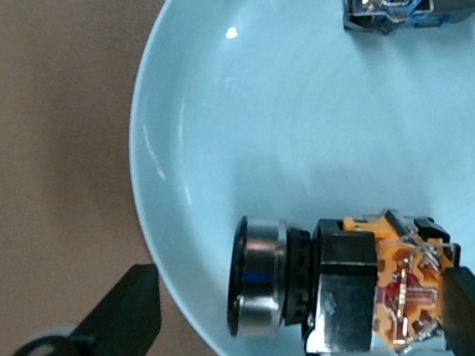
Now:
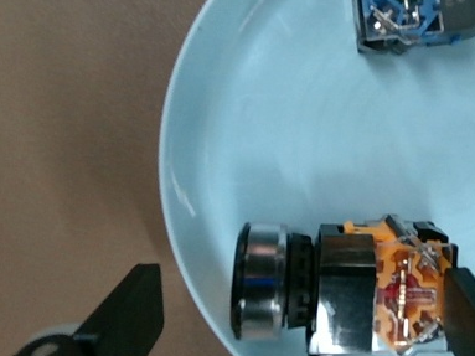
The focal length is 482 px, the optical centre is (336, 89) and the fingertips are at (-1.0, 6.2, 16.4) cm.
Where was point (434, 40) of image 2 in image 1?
[423, 20]
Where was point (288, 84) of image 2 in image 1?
[270, 58]
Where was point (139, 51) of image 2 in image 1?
[118, 15]
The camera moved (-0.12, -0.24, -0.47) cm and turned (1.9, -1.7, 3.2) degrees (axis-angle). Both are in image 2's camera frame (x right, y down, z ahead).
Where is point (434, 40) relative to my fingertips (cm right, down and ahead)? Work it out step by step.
In image 1: (423, 20)
Lens distortion: small
Without the rotation = (423, 20) rotated by (-1.9, 1.7, -3.2) degrees = (434, 31)
Shift in y = 31 - 40 = -9 px, too small to triangulate
Estimated depth ≈ 15.1 cm
Right of the camera = (x - centre x) · depth / focal length = (434 - 336) · 15.1 / 482 = 3.1 cm
Down from the camera = (y - centre y) · depth / focal length = (40 - 89) · 15.1 / 482 = -1.5 cm
From the fingertips = (right, down, depth) - fingertips = (3.1, -1.5, 15.1) - (-1.0, 6.2, 16.4) = (4.1, -7.7, -1.3) cm
Is that point where the fingertips would close? no
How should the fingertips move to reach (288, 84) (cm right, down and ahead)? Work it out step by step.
In image 1: (270, 58)
Lens distortion: small
Without the rotation = (270, 58) rotated by (-1.9, 1.7, -3.2) degrees = (283, 77)
Shift in y = 77 - 84 = -7 px, too small to triangulate
Estimated depth ≈ 16.8 cm
Right of the camera = (x - centre x) · depth / focal length = (288 - 336) · 16.8 / 482 = -1.7 cm
Down from the camera = (y - centre y) · depth / focal length = (84 - 89) · 16.8 / 482 = -0.2 cm
From the fingertips = (right, down, depth) - fingertips = (-1.7, -0.2, 16.8) - (-1.0, 6.2, 16.4) = (-0.7, -6.4, 0.4) cm
Is that point where the fingertips would close? no
